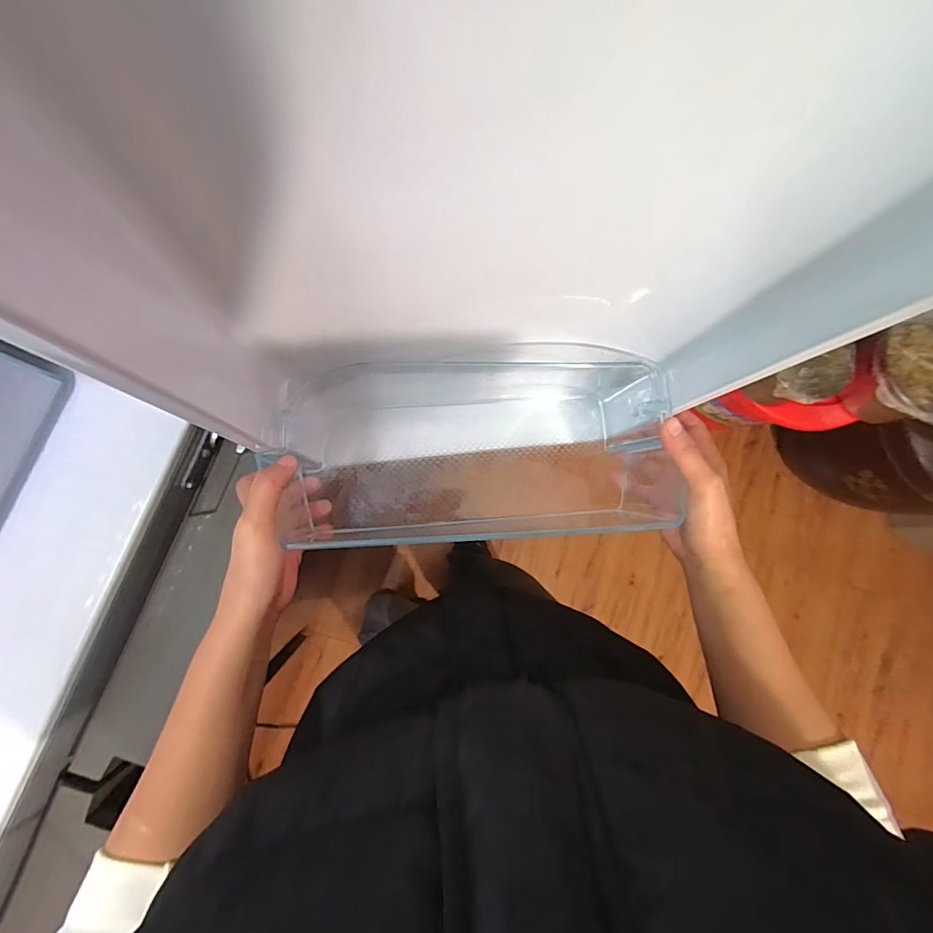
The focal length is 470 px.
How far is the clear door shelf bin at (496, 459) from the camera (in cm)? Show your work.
Endpoints: (258, 456), (657, 432)
Actual span ≈ 34.9 cm
Apparent span = √((657 − 258)² + (456 − 432)²) = 400 px
Distance from the camera = focal length × actual span / apparent span = 470 × 34.9 / 400 = 41.0 cm
